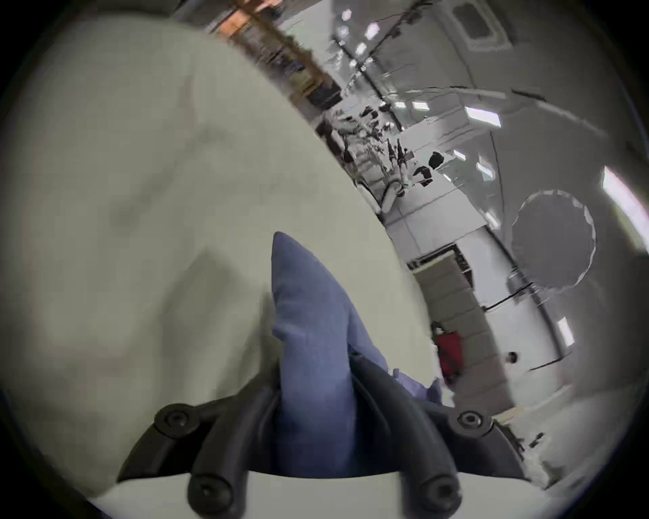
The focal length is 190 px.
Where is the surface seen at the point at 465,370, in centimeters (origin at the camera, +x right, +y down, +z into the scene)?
(74.1, 58.2, 72.6)

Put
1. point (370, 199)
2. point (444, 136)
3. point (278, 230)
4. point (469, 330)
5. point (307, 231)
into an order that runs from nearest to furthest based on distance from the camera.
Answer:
point (278, 230) → point (307, 231) → point (469, 330) → point (370, 199) → point (444, 136)

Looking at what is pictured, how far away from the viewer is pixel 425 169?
212.6 centimetres

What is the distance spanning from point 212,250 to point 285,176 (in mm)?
258

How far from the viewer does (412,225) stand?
3231 mm

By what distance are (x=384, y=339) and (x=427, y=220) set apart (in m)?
3.270

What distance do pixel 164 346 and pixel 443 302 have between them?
135.0 centimetres

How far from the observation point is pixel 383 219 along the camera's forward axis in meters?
2.689

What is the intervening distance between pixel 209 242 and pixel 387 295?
1.606 ft

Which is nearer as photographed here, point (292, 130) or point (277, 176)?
point (277, 176)

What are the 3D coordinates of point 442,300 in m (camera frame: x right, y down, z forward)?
(0.780, 0.267, 1.099)

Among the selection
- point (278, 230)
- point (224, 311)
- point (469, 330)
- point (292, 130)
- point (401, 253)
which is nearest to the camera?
point (224, 311)

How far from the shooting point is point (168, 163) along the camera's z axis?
14.9 centimetres

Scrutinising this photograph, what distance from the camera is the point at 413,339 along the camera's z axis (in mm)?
570

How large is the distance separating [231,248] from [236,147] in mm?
203

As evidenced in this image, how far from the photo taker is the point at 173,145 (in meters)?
0.160

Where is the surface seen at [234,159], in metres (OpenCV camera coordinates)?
(-0.140, -0.155, 0.250)

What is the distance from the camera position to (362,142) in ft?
14.058

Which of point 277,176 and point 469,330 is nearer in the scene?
point 277,176

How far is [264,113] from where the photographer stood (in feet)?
1.560

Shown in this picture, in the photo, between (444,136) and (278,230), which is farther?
(444,136)

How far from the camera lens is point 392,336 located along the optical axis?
0.427 m

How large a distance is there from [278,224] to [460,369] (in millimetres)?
1101
